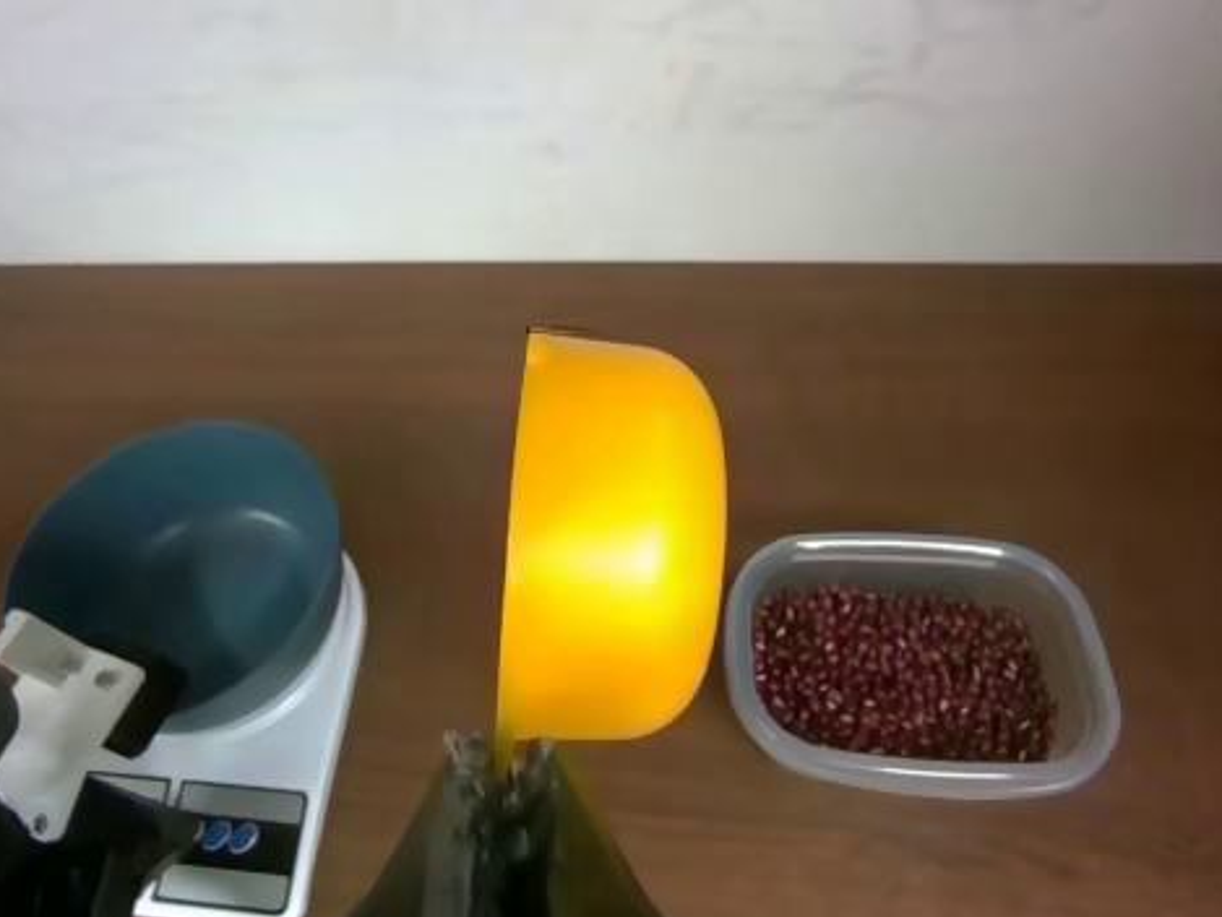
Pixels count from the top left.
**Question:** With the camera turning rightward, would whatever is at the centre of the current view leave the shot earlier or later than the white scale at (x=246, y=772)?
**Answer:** later

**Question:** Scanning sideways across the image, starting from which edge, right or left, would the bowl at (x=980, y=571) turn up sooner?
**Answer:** right

